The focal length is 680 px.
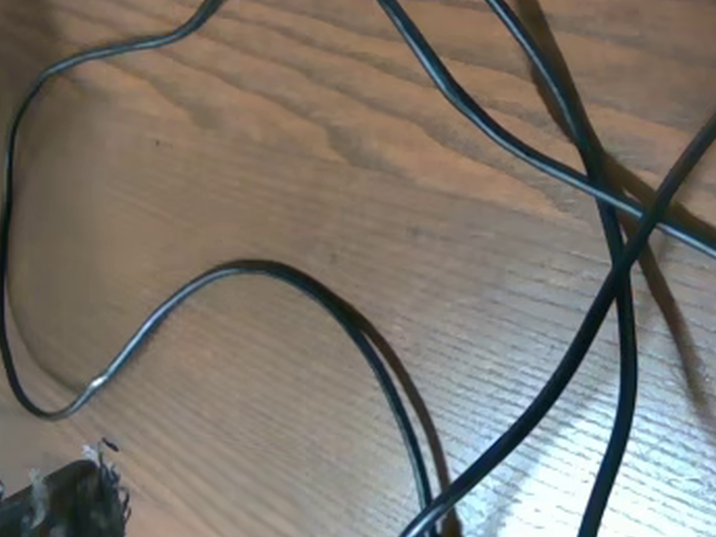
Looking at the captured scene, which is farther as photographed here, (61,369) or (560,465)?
(61,369)

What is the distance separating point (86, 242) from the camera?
362mm

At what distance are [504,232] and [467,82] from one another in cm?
5.2

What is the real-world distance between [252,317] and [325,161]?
0.074 metres

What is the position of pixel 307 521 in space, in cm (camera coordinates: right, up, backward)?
(-2.0, -10.2, -27.6)

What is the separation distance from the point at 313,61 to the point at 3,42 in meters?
0.235

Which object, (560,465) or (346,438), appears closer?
(560,465)

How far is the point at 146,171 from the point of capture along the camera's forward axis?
0.330 m

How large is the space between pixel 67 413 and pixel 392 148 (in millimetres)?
242

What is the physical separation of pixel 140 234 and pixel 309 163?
0.359 feet

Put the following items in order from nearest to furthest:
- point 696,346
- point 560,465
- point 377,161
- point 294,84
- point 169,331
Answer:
point 696,346 → point 560,465 → point 377,161 → point 294,84 → point 169,331

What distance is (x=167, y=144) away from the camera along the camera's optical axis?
321 mm

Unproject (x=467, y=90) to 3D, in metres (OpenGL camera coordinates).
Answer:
(0.037, 0.060, -0.225)

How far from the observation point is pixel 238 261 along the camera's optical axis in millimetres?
294

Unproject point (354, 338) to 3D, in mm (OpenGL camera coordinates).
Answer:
(0, -26, -252)

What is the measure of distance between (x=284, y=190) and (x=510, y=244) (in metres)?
0.102

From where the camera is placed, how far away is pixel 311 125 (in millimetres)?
268

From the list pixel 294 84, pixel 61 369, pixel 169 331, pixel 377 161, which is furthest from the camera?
pixel 61 369

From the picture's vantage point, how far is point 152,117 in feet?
1.072

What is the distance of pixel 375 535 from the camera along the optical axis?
254 mm

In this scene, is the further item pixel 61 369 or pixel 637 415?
pixel 61 369

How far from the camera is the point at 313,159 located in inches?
10.53

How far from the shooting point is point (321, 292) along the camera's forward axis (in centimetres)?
26.4
